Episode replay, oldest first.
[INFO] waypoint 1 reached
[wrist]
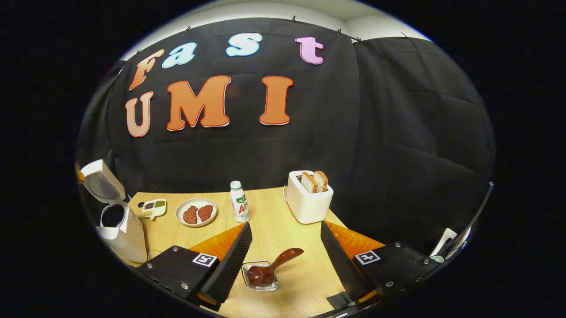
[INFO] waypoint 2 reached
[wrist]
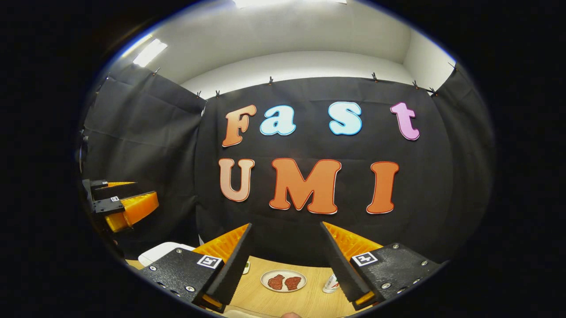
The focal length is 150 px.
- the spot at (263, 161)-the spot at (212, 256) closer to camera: The spot at (212, 256).
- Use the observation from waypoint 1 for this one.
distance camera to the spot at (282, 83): 65.5 centimeters.
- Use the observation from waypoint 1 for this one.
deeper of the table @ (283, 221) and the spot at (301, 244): The table @ (283, 221).
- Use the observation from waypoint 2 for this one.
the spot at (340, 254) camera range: 7.8 centimeters.
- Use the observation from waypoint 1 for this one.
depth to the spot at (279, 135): 76.3 centimeters.
